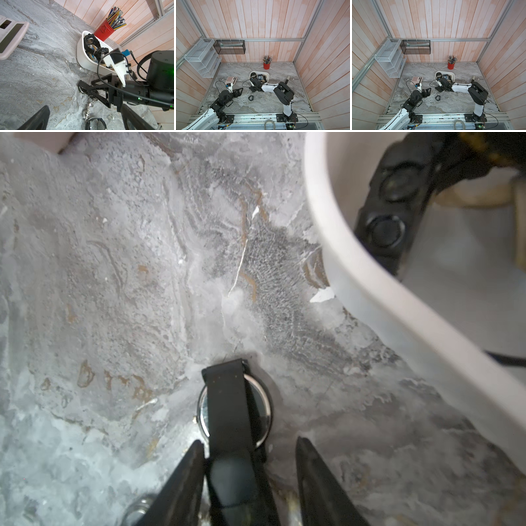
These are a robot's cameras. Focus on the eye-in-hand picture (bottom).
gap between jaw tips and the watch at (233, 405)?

The gap is 0.8 inches.

